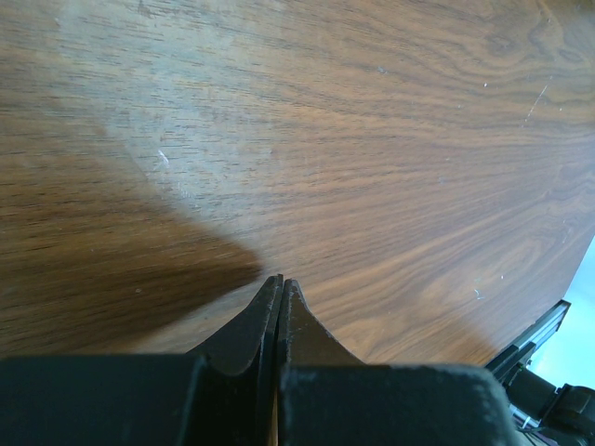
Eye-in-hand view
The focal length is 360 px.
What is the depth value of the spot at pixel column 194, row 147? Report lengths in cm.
11.7 centimeters
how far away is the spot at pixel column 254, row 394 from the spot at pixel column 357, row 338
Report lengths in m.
0.189 meters
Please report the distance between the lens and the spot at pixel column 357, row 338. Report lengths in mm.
235 millimeters
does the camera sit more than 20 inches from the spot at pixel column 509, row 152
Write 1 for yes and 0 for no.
0
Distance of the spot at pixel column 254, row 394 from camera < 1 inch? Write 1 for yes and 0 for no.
0
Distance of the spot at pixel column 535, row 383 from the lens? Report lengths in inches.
22.3 inches
